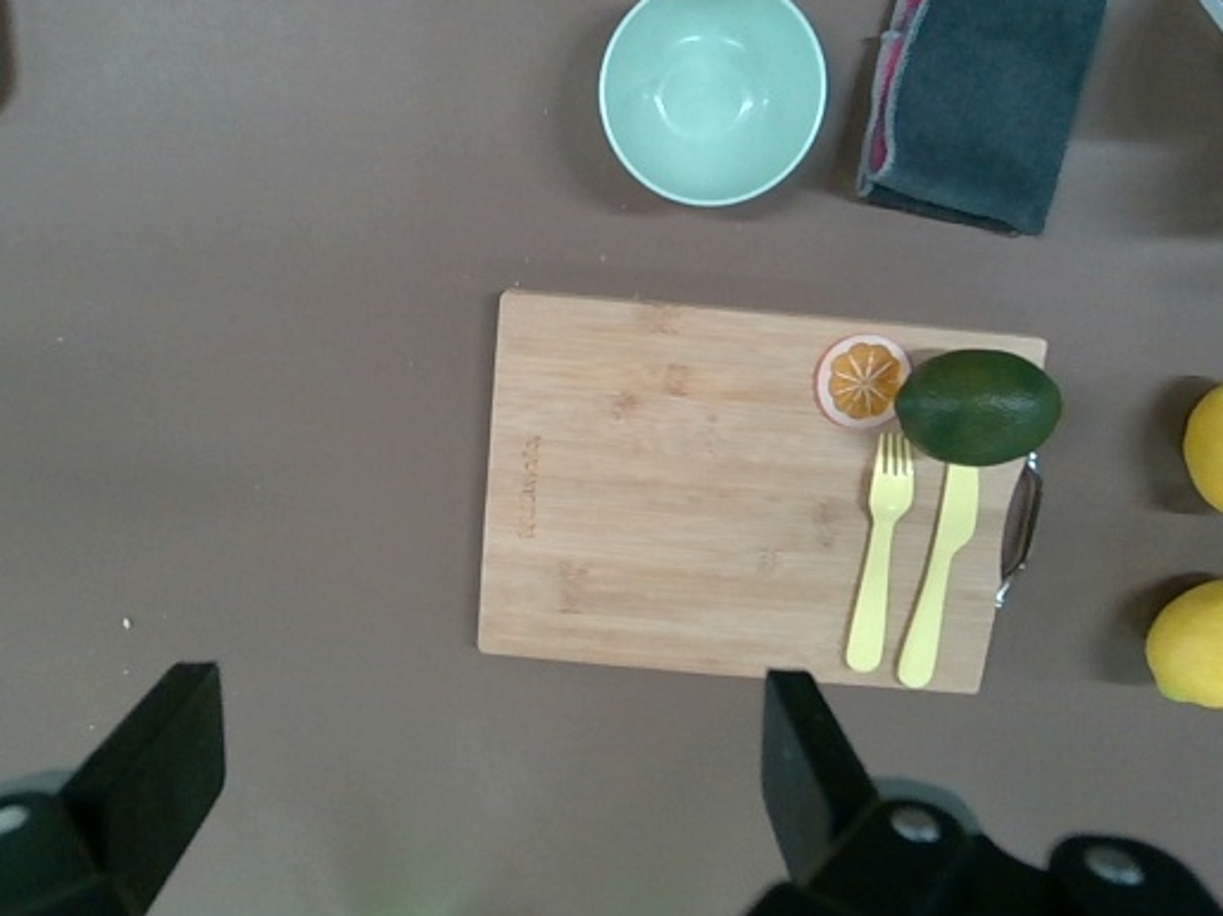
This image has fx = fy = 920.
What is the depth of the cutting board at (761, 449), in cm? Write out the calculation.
Real size ≈ 23.4 cm
Opposite edges: (742, 674), (773, 316)
Size in the image = √((773 - 742)² + (674 - 316)²) = 359 px
Depth = focal length · real size / size in the image = 920 · 23.4 / 359 = 60.0 cm
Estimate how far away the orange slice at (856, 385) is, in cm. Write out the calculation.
Real size ≈ 5.5 cm
Opposite edges: (843, 423), (875, 336)
Size in the image = √((875 - 843)² + (423 - 336)²) = 93 px
Depth = focal length · real size / size in the image = 920 · 5.5 / 93 = 54.4 cm
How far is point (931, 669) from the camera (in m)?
0.585
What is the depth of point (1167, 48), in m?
0.522
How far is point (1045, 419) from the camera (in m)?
0.494
